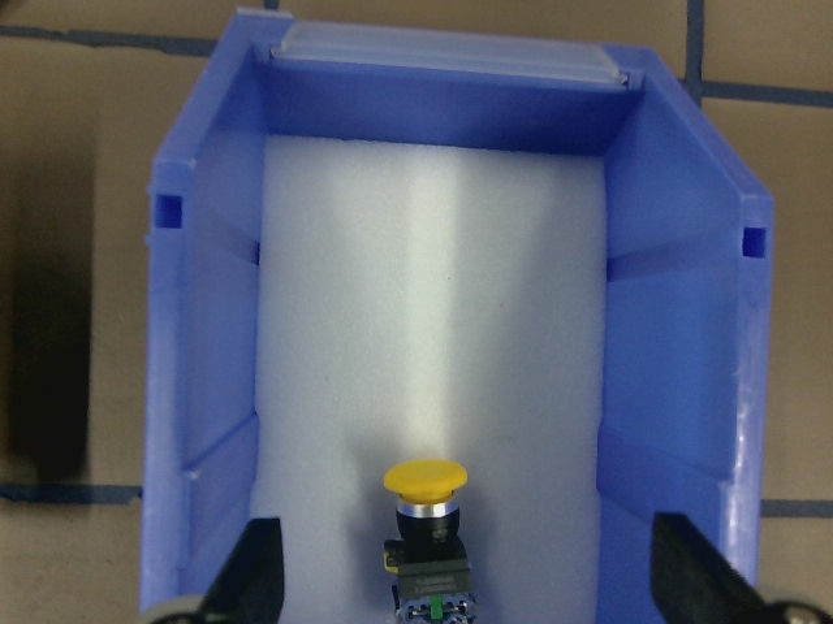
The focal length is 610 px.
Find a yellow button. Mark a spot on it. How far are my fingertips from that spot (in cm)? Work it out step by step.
Where the fingertips would meet: pixel (463, 529), depth ≈ 16.0 cm
Yellow button: pixel (423, 481), depth ≈ 27.4 cm
Ahead = object depth − fingertip depth = 27.4 − 16.0 = 11.4 cm
Right of the fingertips ≈ -1.0 cm
Down from the fingertips ≈ 1.9 cm
Straight-line distance = √(ahead² + right² + down²) = √(11.4² + (-1.0)² + 1.9²) = 11.6 cm
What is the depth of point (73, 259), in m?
0.319
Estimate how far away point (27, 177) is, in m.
0.318
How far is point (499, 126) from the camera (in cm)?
29.4
